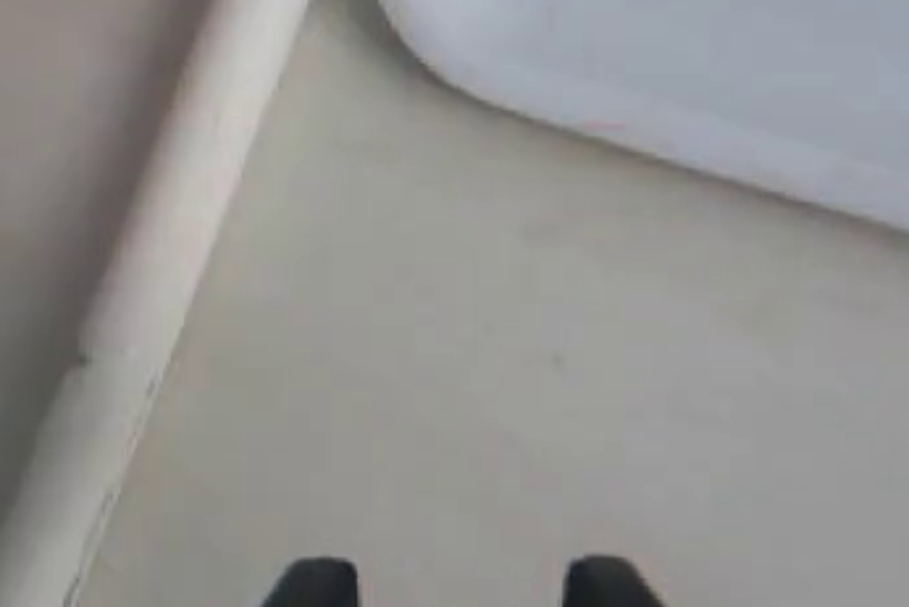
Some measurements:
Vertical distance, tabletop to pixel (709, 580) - 0.0 inches.
